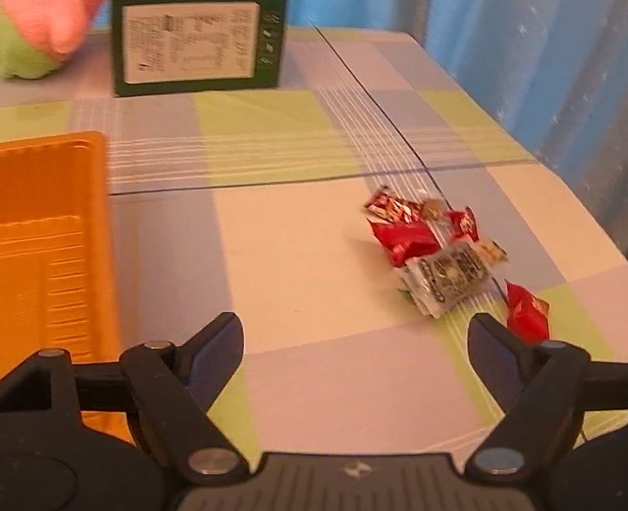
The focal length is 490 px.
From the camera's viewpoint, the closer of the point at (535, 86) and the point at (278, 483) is the point at (278, 483).
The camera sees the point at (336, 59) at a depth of 66 centimeters.
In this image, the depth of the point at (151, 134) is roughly 47 centimeters.
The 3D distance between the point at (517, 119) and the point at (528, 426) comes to 101 centimeters.
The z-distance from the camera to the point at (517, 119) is 94 centimeters.
